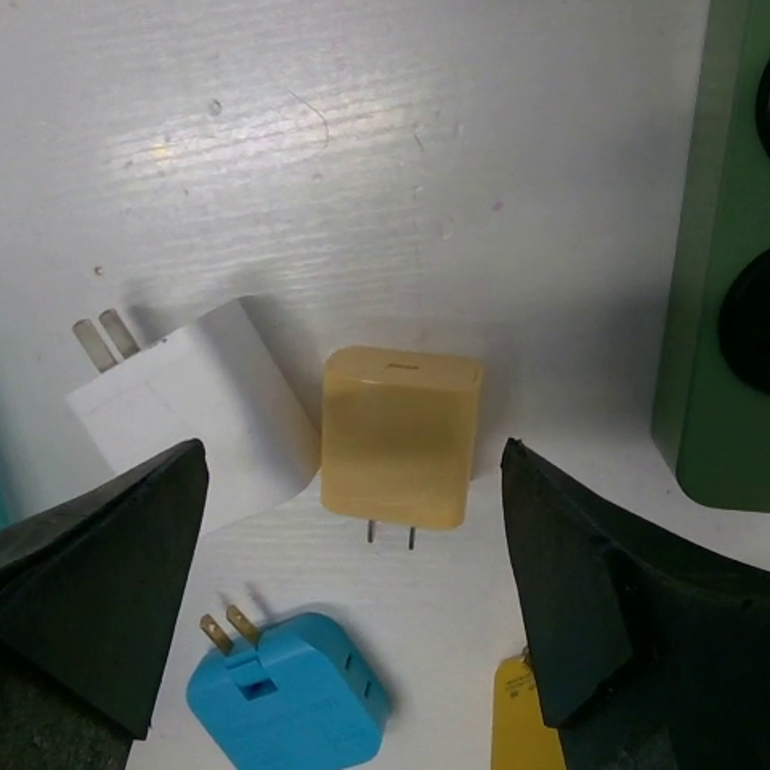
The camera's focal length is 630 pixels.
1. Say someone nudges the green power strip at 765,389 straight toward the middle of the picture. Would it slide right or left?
left
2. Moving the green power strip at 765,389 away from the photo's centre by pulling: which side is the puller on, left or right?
right
